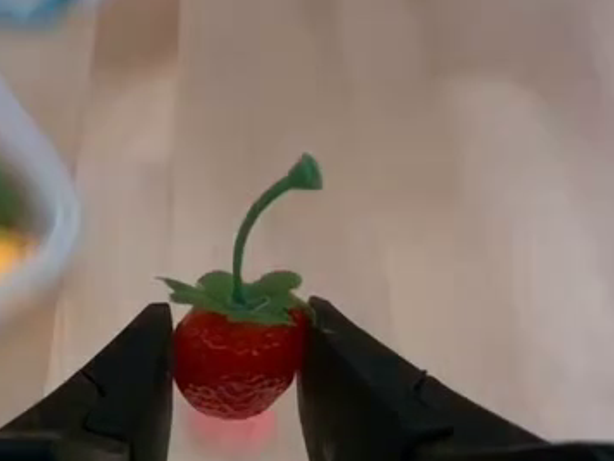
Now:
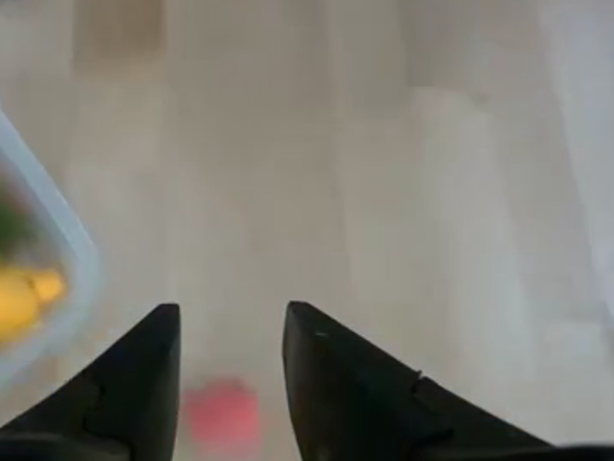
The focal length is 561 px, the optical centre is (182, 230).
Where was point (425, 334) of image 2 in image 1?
[480, 326]
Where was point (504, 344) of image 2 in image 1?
[586, 340]
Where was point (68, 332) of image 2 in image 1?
[64, 316]
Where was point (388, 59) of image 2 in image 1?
[414, 57]
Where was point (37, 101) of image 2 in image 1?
[53, 105]
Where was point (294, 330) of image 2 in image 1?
on the gripper
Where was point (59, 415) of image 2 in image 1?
on the gripper
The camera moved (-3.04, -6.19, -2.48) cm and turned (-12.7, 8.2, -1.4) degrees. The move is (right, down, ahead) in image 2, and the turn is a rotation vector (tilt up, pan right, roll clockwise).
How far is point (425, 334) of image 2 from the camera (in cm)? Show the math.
In image 1: (480, 326)
Lens distortion: small
With the camera's turn undone = (480, 326) rotated by (12.7, -8.2, 1.4) degrees = (380, 204)
Disparity in y = 204 - 334 = -130 px
Pixels from centre = 204 - 230 = -26 px
Depth = (focal length * move down - pixels from centre * move ahead) / disparity = (561 * (-6.19) - (-26) * (-2.48)) / (-130) = (-3472.59 - 64.48) / (-130) = -3537.07 / (-130) = 27.2 cm
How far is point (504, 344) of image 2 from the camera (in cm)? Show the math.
In image 1: (586, 340)
Lens distortion: small
With the camera's turn undone = (586, 340) rotated by (12.7, -8.2, 1.4) degrees = (468, 218)
Disparity in y = 218 - 344 = -126 px
Pixels from centre = 218 - 230 = -12 px
Depth = (focal length * move down - pixels from centre * move ahead) / disparity = (561 * (-6.19) - (-12) * (-2.48)) / (-126) = (-3472.59 - 29.76) / (-126) = -3502.35 / (-126) = 27.8 cm
